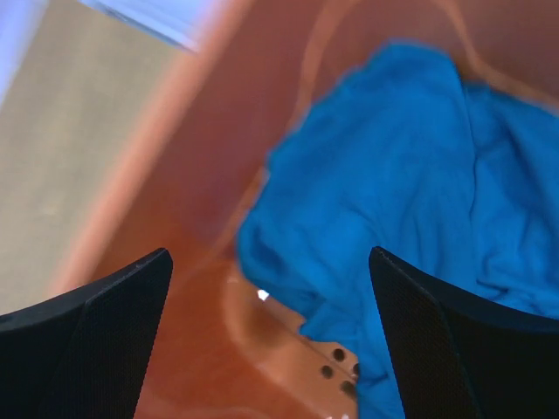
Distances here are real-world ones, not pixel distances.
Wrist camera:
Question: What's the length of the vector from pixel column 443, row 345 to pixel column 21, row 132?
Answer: About 42 cm, straight-line.

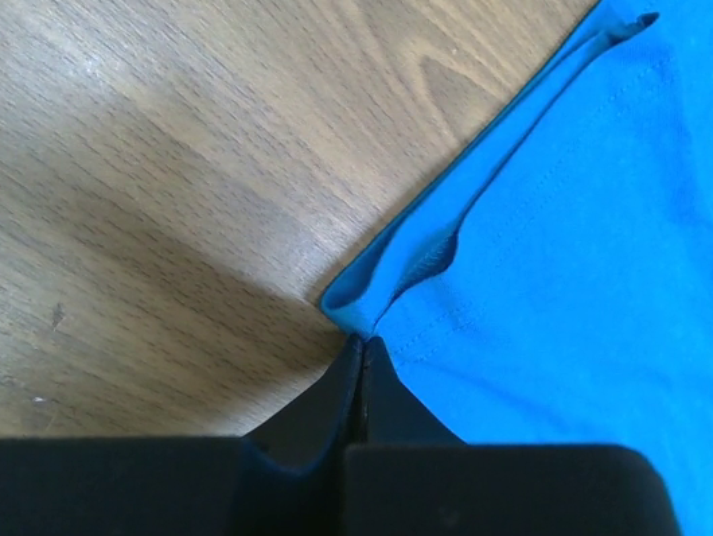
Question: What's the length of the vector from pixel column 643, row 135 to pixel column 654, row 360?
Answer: About 9 cm, straight-line.

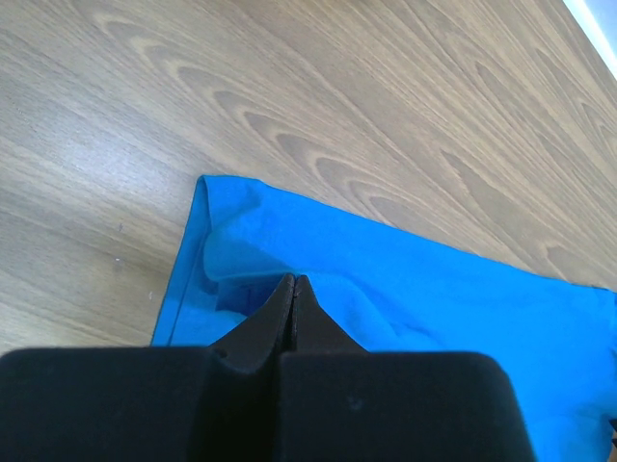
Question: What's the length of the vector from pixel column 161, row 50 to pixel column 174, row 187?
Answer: About 9 cm, straight-line.

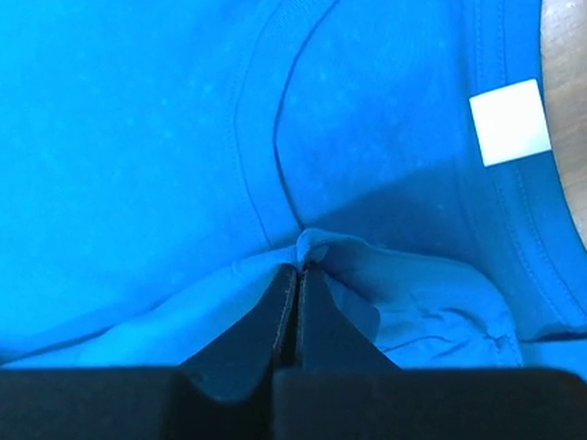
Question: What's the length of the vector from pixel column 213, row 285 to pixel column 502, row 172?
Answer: About 13 cm, straight-line.

